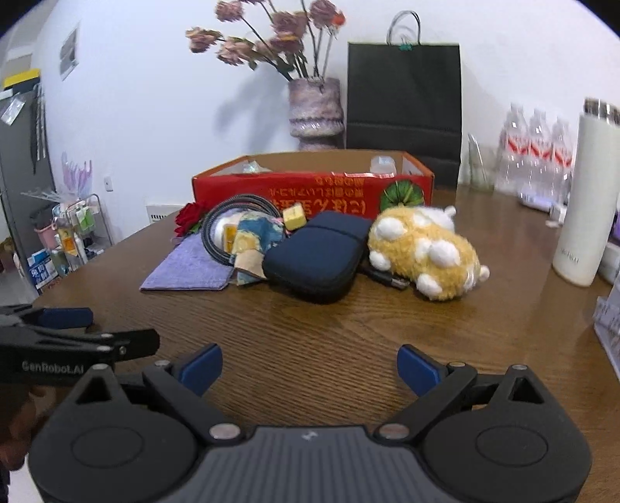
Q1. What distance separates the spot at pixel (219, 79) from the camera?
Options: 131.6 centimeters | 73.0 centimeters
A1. 73.0 centimeters

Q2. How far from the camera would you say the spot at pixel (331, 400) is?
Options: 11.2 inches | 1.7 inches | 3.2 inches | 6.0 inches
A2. 6.0 inches

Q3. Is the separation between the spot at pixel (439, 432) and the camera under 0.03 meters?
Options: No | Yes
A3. No

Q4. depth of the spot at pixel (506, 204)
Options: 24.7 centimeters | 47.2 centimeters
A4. 47.2 centimeters

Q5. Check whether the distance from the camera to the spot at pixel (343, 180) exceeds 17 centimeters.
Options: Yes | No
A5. Yes

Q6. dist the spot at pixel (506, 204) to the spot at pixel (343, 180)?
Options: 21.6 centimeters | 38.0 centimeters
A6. 38.0 centimeters

